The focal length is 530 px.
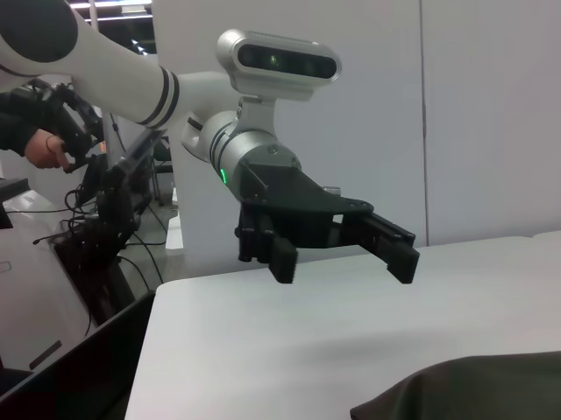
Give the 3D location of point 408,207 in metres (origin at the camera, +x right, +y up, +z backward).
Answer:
(0.202, 0.008, -0.873)

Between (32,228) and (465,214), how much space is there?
1.345 m

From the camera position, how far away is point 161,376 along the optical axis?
523 millimetres

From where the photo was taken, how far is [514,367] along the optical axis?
1.518 ft

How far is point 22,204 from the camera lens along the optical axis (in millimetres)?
1751

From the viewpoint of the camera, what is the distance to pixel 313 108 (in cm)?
82.1

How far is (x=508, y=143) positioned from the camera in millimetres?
870

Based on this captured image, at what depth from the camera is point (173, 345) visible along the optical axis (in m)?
0.590

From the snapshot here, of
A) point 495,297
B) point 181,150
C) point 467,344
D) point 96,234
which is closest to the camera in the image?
point 467,344

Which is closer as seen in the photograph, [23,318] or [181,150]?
[181,150]

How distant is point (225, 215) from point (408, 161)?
30.7 centimetres

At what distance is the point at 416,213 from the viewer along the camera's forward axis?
876 millimetres

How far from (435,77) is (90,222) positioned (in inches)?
42.59

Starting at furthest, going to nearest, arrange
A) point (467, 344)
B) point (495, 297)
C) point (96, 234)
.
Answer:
point (96, 234)
point (495, 297)
point (467, 344)

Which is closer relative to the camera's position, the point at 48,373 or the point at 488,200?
the point at 48,373

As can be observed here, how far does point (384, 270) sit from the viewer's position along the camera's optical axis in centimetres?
76.1

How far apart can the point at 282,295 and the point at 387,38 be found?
42.1 cm

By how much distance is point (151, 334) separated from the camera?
622 millimetres

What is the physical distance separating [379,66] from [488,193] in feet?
0.918

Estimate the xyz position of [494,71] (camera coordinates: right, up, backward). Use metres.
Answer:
(0.329, 0.223, -0.843)

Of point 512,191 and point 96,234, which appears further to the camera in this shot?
point 96,234

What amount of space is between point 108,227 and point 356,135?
0.941 meters

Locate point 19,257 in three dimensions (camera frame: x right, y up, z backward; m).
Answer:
(-0.808, -0.138, -1.630)
